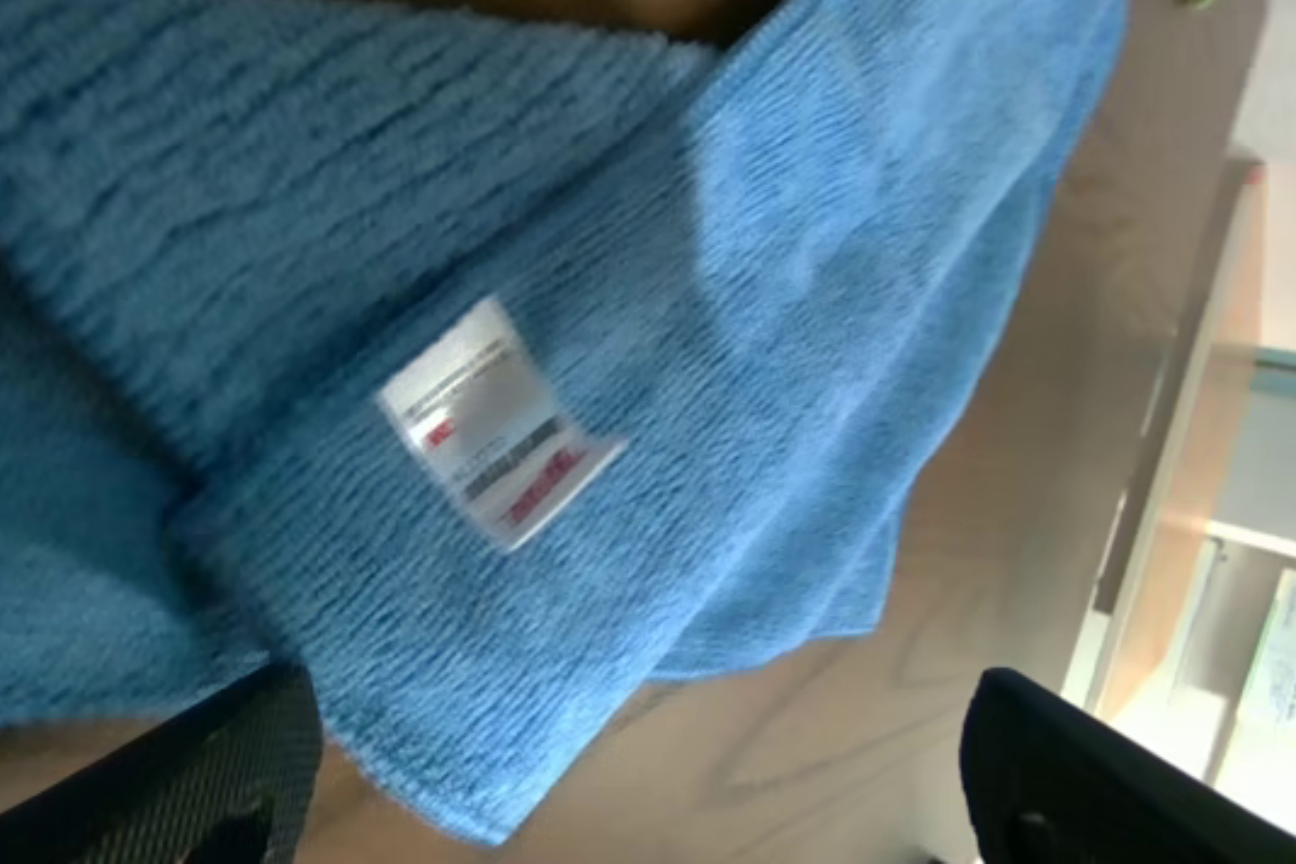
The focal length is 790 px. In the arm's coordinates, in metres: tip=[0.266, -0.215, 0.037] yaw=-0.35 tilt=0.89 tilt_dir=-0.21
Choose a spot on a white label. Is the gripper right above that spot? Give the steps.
White label: at (513, 459)
Going straight down, the gripper lands at: (478, 622)
Gap right in the picture ≈ 0.009 m
Gap up in the picture ≈ 0.021 m
Picture right, in the arm's axes = (cos(yaw), sin(yaw)) = (cos(-0.35), sin(-0.35)) = (0.939, -0.343)
Picture up, in the arm's axes = (-sin(yaw), cos(yaw)) = (0.343, 0.939)
Move = gap right × picture right + gap up × picture up = 0.009 × (0.939, -0.343) + 0.021 × (0.343, 0.939) = (0.016, 0.017) m
New position = tip + move = (0.266, -0.215) + (0.016, 0.017) = (0.282, -0.198) m
Distance to move = √(0.016² + 0.017²) = 0.023 m
Lined up (within 0.02 m)? 0.023 ≥ 0.02, so no
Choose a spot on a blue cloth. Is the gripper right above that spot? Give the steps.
Blue cloth: at (205, 188)
Going straight down, the gripper lands at: (478, 622)
Gap right in the picture ≈ -0.024 m
Gap up in the picture ≈ 0.059 m
Picture right, in the arm's axes = (cos(yaw), sin(yaw)) = (cos(-0.35), sin(-0.35)) = (0.939, -0.343)
Picture up, in the arm's axes = (-sin(yaw), cos(yaw)) = (0.343, 0.939)
Move = gap right × picture right + gap up × picture up = -0.024 × (0.939, -0.343) + 0.059 × (0.343, 0.939) = (-0.002, 0.064) m
New position = tip + move = (0.266, -0.215) + (-0.002, 0.064) = (0.264, -0.151) m
Distance to move = √((-0.002)² + 0.064²) = 0.064 m
Lined up (within 0.02 m)? 0.064 ≥ 0.02, so no
